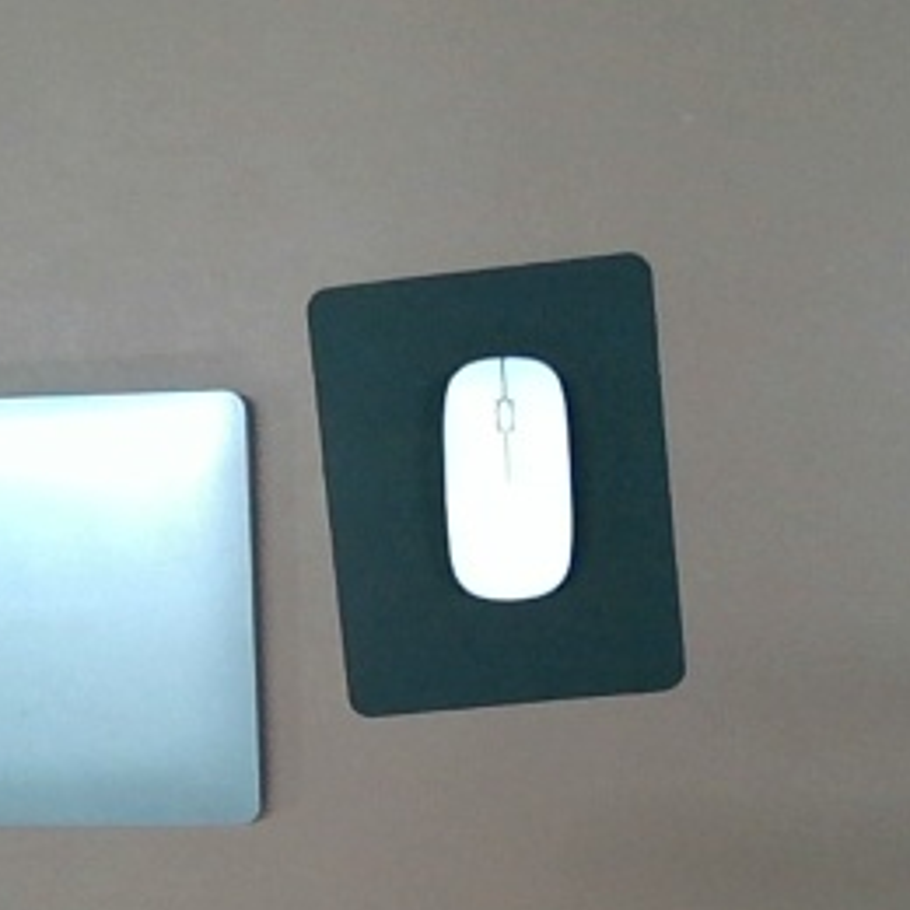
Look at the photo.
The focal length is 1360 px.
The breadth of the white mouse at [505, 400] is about 5.7 centimeters.
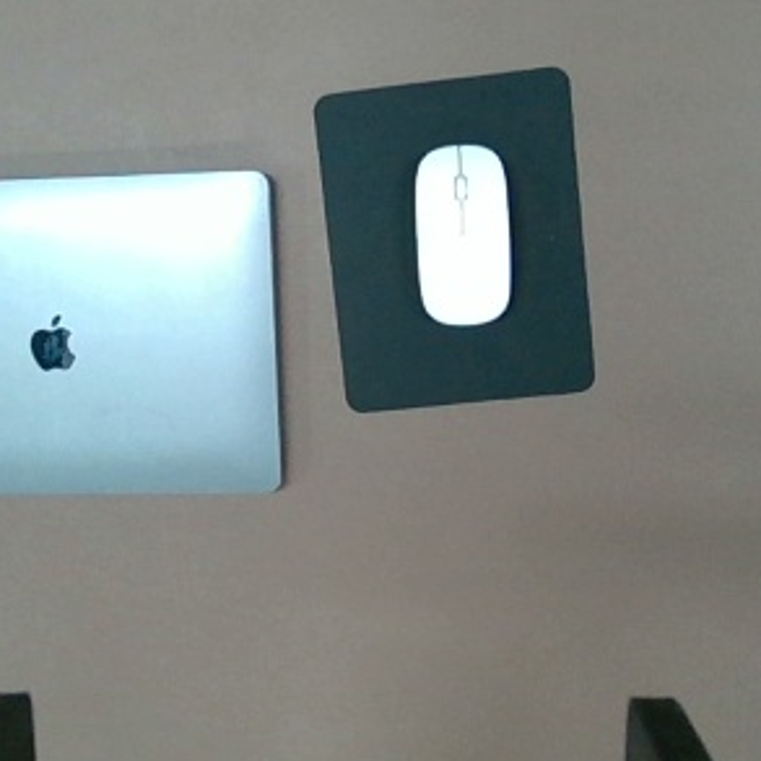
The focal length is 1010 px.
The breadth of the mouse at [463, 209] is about 5.9 centimeters.
